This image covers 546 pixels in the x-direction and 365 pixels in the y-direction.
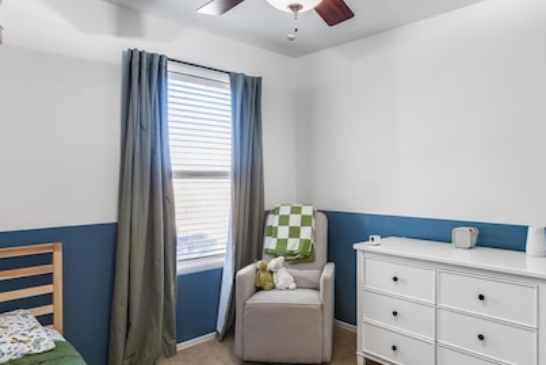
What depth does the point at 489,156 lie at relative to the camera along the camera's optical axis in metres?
2.45

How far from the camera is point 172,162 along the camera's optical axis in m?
3.12

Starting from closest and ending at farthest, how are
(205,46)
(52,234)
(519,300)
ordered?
(519,300), (52,234), (205,46)

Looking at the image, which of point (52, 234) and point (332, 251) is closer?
point (52, 234)

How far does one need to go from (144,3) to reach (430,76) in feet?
6.86

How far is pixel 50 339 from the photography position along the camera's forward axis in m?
2.08

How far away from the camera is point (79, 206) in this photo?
8.80ft

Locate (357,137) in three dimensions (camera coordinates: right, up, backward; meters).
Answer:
(0.74, 0.39, -3.31)

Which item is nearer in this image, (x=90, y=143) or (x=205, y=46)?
(x=90, y=143)

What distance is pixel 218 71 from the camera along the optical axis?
3316 mm

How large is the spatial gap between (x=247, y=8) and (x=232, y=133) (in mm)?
1029

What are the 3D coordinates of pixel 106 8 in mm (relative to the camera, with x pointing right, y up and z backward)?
(-1116, 1183, -2773)

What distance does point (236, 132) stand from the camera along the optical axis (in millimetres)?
3352

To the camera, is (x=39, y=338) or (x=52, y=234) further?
(x=52, y=234)

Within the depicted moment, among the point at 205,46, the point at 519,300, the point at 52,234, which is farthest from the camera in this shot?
the point at 205,46

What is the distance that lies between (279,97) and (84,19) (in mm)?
1699

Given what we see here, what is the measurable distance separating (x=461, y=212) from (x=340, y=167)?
116cm

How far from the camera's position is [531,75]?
7.37 feet

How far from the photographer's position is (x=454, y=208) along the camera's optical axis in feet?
8.69

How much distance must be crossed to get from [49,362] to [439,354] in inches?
80.5

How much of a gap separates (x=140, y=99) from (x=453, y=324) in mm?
2512

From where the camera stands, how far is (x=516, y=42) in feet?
7.57

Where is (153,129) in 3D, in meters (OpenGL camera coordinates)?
(-0.84, 0.38, -2.89)
